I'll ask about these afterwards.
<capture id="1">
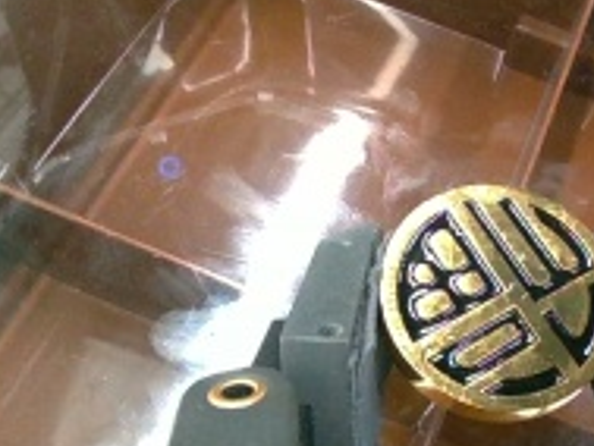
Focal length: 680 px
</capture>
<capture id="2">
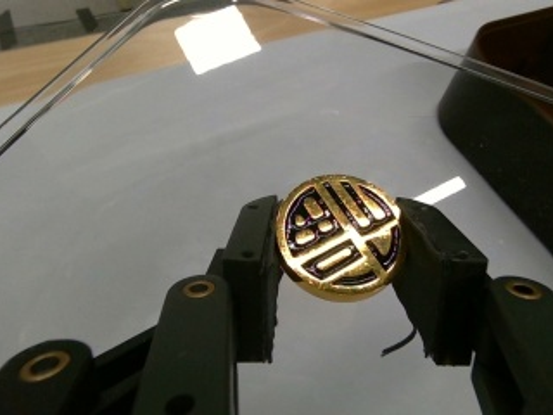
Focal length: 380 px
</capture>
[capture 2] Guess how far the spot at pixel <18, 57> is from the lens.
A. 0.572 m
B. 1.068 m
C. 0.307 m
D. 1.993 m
C
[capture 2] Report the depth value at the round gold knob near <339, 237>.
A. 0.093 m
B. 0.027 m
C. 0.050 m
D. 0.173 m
A
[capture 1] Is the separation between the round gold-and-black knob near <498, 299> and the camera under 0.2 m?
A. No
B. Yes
B
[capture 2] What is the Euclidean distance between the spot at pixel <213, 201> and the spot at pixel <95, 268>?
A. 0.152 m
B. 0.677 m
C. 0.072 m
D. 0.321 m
C
